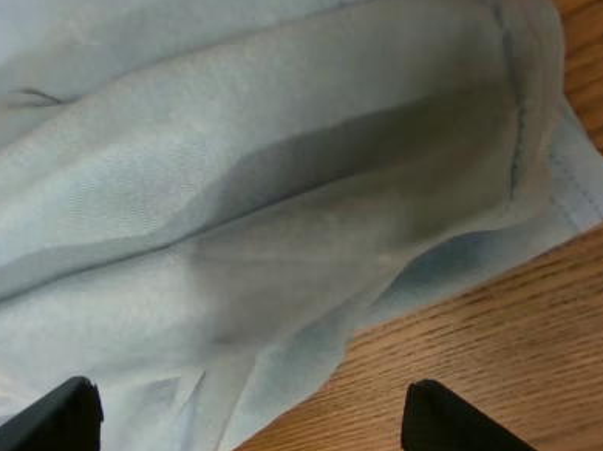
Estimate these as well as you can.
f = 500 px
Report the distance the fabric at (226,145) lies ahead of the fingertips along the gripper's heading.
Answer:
About 2.6 in
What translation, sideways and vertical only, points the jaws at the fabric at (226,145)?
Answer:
Left 0.3 in, up 1.3 in
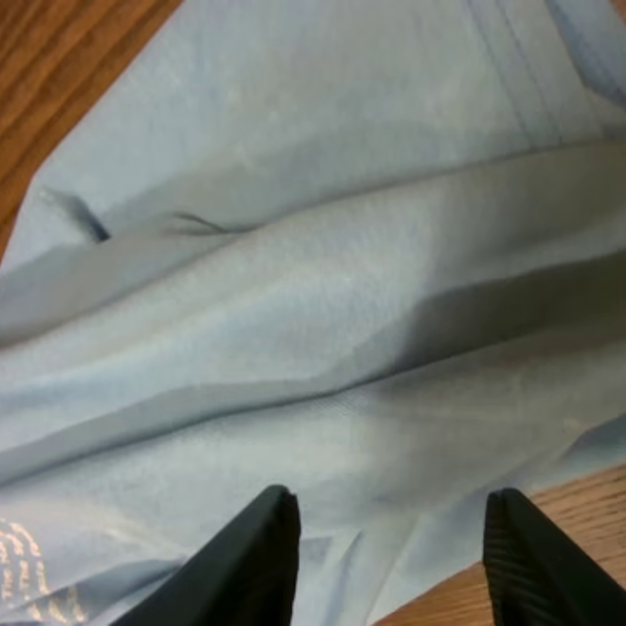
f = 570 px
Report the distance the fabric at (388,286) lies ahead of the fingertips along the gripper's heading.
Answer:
About 2.8 in
